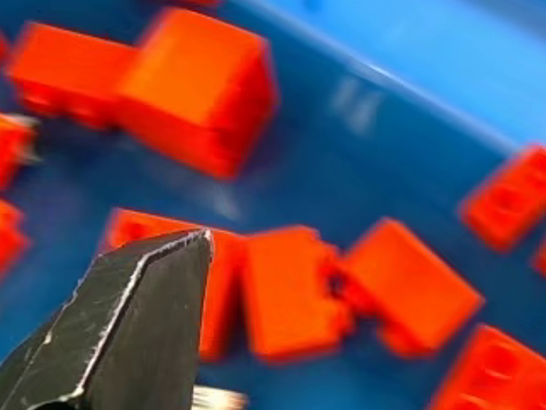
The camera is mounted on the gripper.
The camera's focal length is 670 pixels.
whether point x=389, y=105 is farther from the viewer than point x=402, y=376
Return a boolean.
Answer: true
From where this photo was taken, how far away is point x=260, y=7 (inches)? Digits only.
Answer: 8.1
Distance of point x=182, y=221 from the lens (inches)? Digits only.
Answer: 7.4
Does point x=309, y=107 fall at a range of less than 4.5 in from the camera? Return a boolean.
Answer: false
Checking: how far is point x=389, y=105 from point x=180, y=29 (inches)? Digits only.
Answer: 2.4
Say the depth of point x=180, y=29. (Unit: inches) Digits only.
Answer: 7.3
